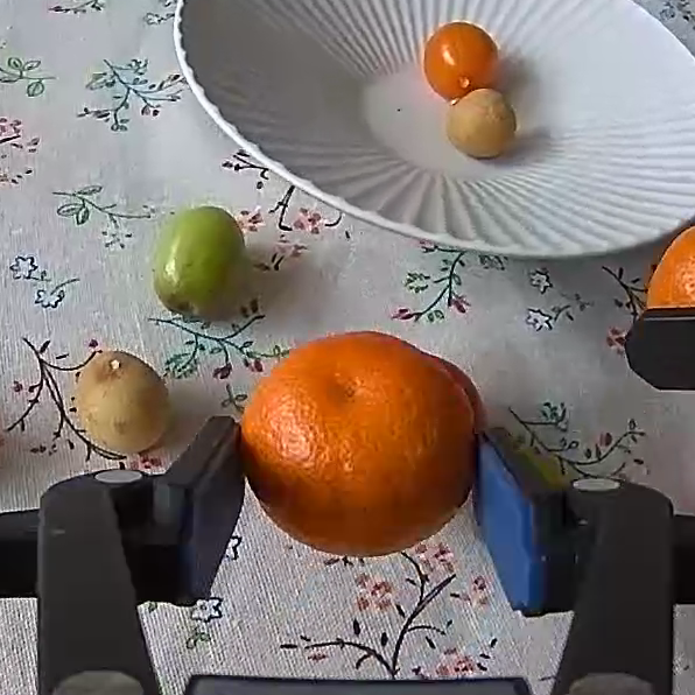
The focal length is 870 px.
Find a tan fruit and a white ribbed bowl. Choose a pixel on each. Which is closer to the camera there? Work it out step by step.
Tan fruit: pixel (120, 393), depth ≈ 21.1 cm
White ribbed bowl: pixel (301, 30), depth ≈ 33.2 cm
Depths: 21.1 < 33.2
Closer to the camera: tan fruit
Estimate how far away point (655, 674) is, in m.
0.06
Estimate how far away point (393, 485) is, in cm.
13.5
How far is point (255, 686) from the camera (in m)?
0.06
